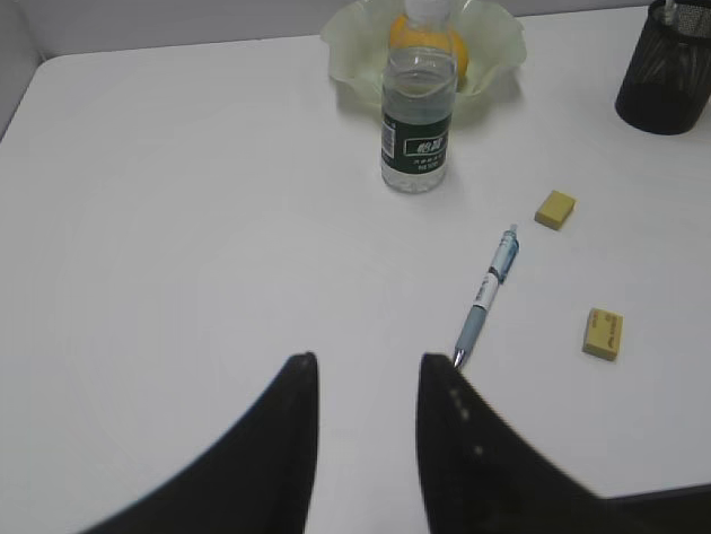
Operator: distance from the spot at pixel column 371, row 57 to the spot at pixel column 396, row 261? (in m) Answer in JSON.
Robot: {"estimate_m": 0.295}
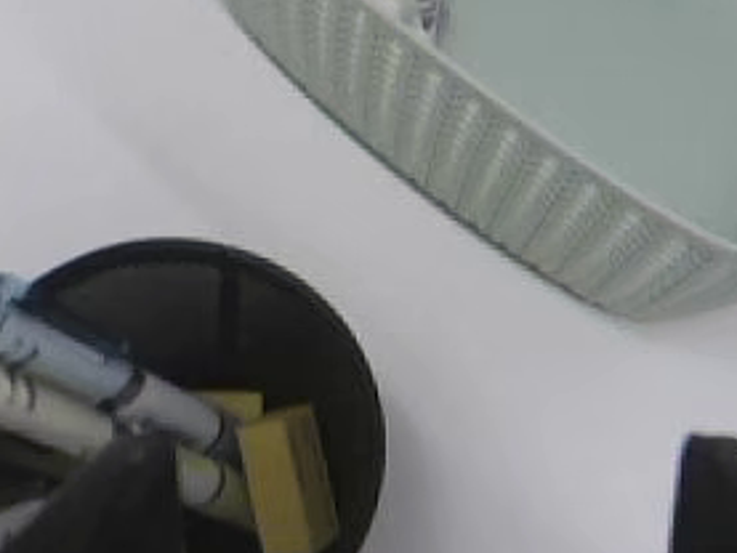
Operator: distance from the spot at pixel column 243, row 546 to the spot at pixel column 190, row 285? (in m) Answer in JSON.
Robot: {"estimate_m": 0.061}
